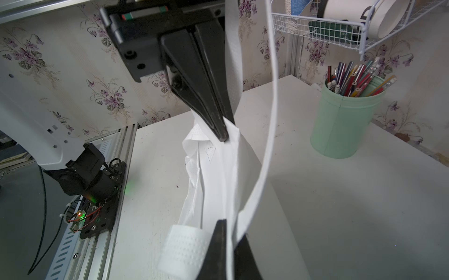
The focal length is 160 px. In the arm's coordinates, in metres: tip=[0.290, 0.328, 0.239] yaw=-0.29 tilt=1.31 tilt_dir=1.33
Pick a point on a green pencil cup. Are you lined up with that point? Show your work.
Green pencil cup: pixel (345, 114)
Going straight down, the gripper lands at: (227, 228)
Offset right in the picture ≈ 0.214 m
Offset up in the picture ≈ 0.224 m
Picture right, in the arm's axes = (cos(yaw), sin(yaw)) = (cos(-0.29), sin(-0.29)) = (0.958, -0.286)
Picture up, in the arm's axes = (-sin(yaw), cos(yaw)) = (0.286, 0.958)
Move = offset right * picture right + offset up * picture up = 0.214 * (0.958, -0.286) + 0.224 * (0.286, 0.958) = (0.269, 0.153) m
Goal = tip + move = (0.290, 0.328) + (0.269, 0.153) = (0.559, 0.481) m
Distance to move = sqrt(0.269^2 + 0.153^2) = 0.309 m
Lined up (within 0.02 m)? 0.309 >= 0.02, so no
